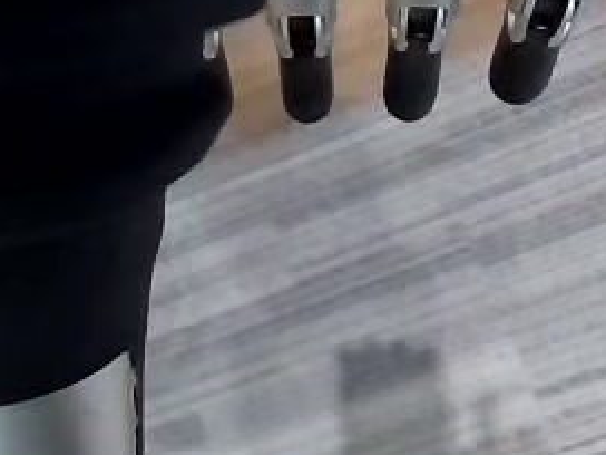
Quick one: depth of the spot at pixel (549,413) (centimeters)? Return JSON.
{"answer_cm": 54.1}

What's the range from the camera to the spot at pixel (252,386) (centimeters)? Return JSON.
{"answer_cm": 60.6}

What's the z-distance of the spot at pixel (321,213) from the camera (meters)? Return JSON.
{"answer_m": 0.636}

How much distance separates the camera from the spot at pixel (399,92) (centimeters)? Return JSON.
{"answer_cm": 20.3}

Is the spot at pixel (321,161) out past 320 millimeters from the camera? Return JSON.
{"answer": true}

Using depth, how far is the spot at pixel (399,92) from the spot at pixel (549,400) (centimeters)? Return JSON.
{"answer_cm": 42.3}

